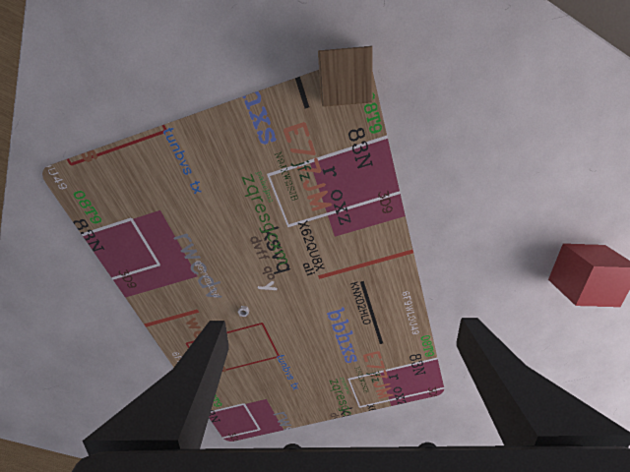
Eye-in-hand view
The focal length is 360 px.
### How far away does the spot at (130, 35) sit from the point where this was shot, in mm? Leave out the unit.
257

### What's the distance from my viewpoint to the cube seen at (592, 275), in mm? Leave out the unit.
306

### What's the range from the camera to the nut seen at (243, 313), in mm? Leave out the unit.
366

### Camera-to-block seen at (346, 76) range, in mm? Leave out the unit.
237

